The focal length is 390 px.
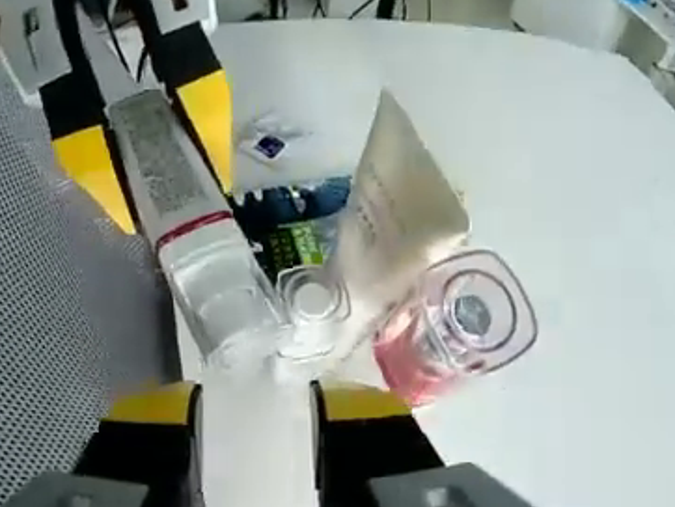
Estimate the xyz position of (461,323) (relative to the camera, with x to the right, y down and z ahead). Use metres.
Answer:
(0.038, 0.021, 0.114)

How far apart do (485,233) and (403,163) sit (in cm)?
25.3

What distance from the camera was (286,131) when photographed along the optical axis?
37.0 cm

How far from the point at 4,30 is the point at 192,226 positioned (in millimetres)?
108

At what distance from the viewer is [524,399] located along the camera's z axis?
26.9cm

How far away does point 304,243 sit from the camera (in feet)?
0.996

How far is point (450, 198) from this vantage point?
0.346 ft

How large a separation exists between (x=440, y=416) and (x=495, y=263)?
17.3 centimetres

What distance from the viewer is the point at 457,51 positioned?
1.747 feet

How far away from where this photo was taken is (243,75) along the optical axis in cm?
40.9

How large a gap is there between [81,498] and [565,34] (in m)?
2.965

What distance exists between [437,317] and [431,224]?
0.094 ft

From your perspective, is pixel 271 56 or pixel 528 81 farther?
pixel 528 81

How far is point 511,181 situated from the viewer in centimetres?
39.3

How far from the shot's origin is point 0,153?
170mm

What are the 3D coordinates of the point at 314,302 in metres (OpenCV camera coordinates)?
(-0.009, 0.019, 0.154)

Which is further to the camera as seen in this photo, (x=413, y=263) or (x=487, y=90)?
(x=487, y=90)

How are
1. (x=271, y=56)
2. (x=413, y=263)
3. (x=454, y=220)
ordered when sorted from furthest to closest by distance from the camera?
(x=271, y=56)
(x=413, y=263)
(x=454, y=220)

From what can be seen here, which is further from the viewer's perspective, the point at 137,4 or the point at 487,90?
the point at 487,90

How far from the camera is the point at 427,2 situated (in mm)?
2360

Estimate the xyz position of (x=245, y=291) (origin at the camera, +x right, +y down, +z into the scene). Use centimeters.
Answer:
(-2.5, 1.1, 10.7)

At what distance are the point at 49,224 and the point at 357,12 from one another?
85.87 inches

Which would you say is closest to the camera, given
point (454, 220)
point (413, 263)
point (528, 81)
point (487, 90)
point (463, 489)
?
point (463, 489)
